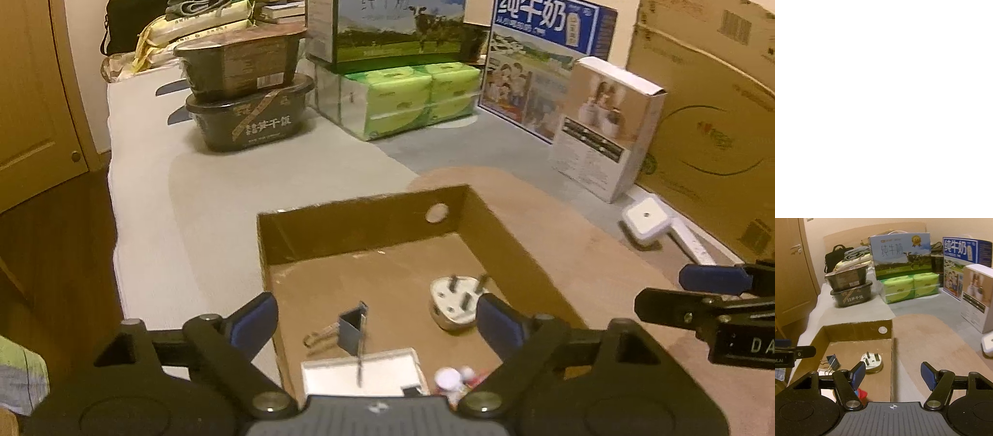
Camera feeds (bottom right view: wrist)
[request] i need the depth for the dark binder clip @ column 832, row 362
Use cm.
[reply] The dark binder clip @ column 832, row 362 sits about 31.1 cm away.
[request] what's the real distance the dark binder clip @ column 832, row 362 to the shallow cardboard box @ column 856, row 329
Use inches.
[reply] I'd say 4.6 in.
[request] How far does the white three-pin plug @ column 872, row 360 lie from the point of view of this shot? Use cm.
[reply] I'd say 30.9 cm.
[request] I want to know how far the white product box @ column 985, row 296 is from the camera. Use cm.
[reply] Approximately 29.6 cm.
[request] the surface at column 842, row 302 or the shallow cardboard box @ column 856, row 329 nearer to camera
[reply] The closer one is the shallow cardboard box @ column 856, row 329.
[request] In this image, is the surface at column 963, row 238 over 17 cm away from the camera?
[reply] yes
